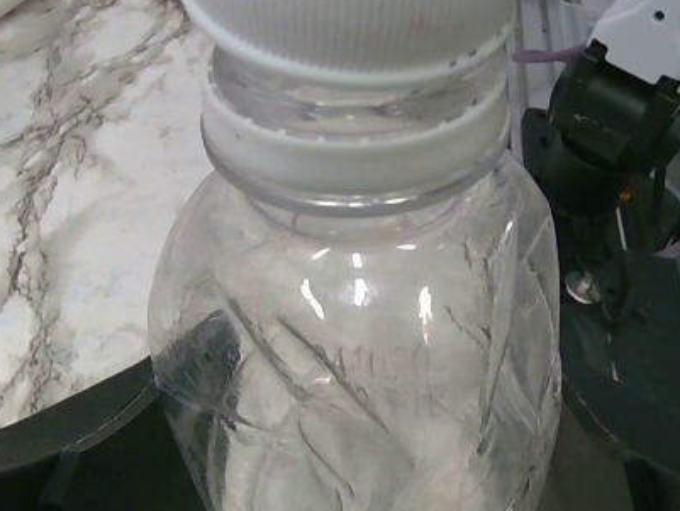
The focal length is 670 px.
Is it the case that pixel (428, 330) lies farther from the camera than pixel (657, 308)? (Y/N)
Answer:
N.
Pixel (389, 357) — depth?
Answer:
0.071 m.
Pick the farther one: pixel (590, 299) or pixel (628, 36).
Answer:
Pixel (590, 299).
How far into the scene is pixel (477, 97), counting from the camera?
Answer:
0.063 m.
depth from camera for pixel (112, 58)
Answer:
0.569 m.
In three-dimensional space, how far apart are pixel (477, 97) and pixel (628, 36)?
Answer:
0.364 m.
